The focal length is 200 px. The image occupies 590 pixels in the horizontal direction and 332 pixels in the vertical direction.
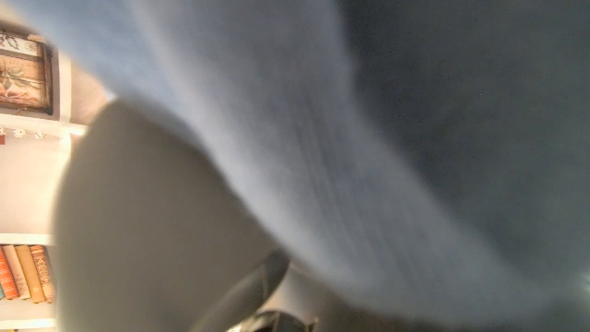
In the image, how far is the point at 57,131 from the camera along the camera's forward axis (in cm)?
37.5

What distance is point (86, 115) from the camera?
379 mm

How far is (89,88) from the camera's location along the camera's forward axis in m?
0.38

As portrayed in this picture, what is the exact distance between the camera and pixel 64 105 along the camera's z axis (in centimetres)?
37.2

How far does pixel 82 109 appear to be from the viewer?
14.84 inches

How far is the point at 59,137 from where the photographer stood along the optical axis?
377 millimetres
